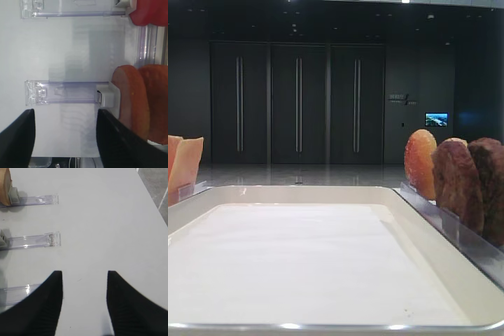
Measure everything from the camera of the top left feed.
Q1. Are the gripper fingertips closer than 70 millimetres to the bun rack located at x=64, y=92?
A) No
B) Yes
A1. A

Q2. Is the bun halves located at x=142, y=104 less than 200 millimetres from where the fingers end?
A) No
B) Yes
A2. B

